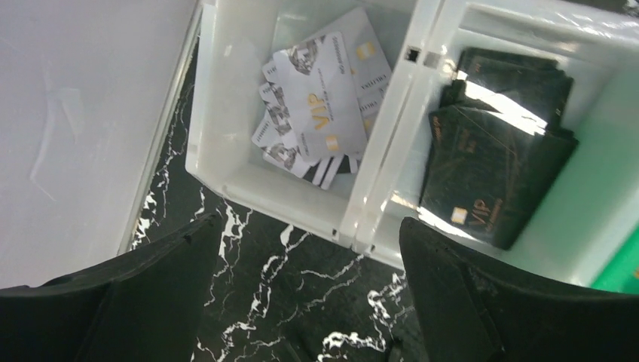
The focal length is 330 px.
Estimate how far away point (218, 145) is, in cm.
23.2
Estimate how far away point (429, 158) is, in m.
0.236
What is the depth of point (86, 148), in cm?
27.2
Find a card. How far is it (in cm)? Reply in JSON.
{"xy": [316, 79], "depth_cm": 23.9}
